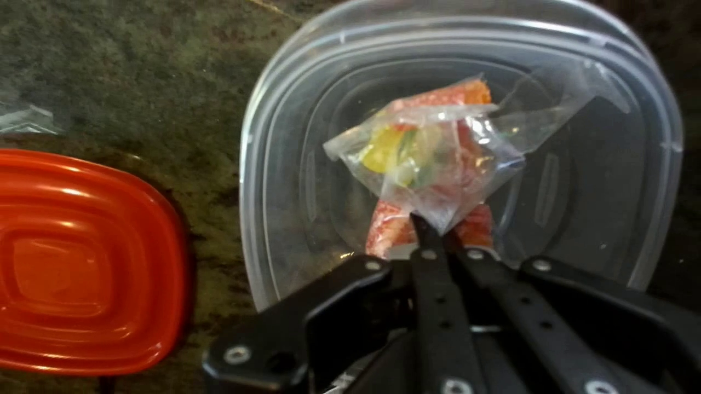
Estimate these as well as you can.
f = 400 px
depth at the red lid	0.25m
